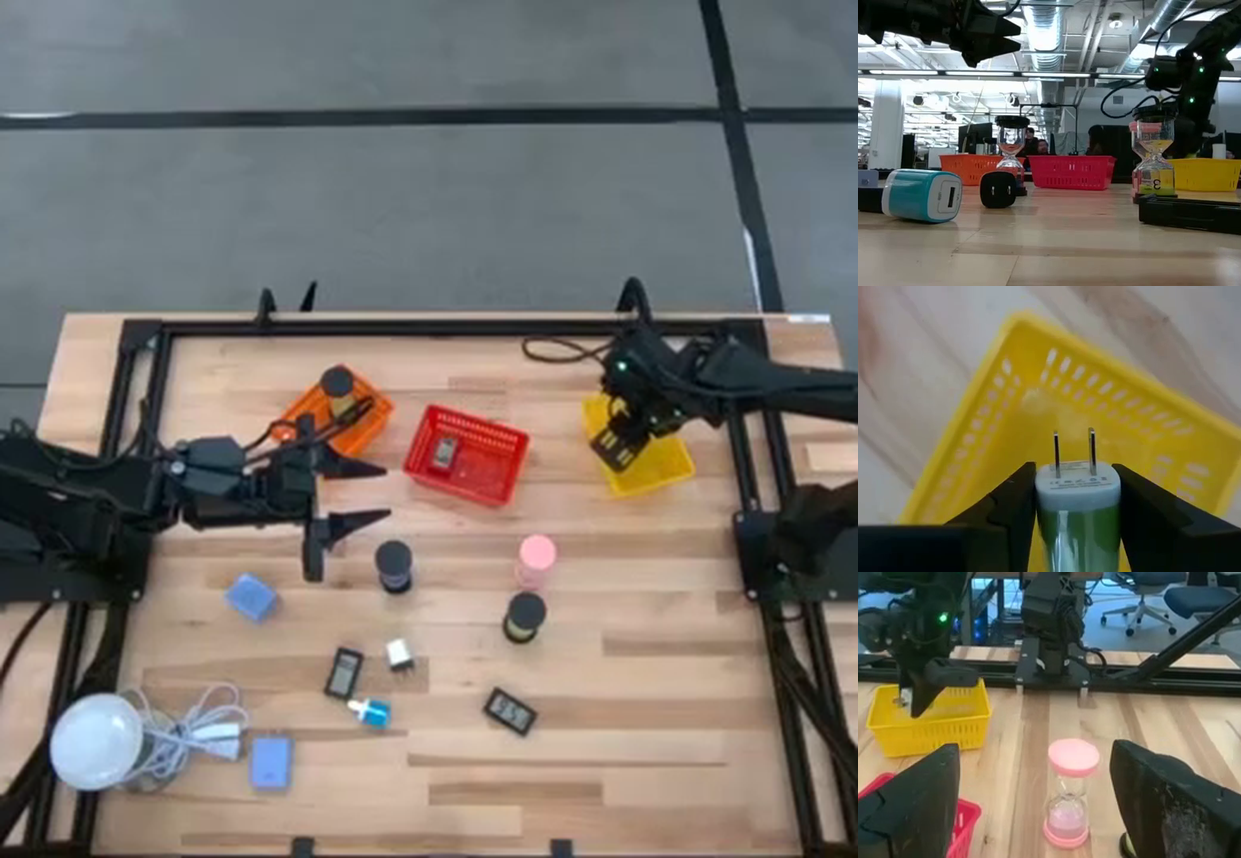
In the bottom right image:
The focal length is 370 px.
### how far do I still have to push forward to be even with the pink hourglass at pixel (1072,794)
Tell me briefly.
19.1 centimetres.

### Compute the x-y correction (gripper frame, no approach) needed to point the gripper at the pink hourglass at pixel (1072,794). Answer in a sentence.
Shift 4.9 centimetres to the right and 14.6 centimetres down.

